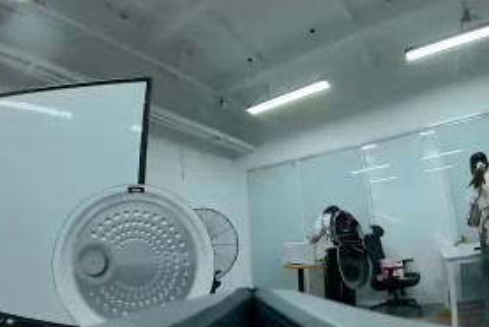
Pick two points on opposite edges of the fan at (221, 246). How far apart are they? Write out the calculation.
Real span ≈ 69.3 cm
Edge pixels: (213, 209), (227, 273)
Span in pixels = √((227 - 213)² + (273 - 209)²) = 66 px
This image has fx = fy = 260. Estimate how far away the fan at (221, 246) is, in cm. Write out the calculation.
Distance = focal length · real span / span in pixels = 260 · 69.3 / 66 = 273.0 cm
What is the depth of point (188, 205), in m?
0.452
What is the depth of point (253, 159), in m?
5.073
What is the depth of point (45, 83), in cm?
259.7
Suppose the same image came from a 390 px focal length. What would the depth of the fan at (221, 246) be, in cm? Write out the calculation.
Distance = focal length · real span / span in pixels = 390 · 69.3 / 66 = 409.5 cm
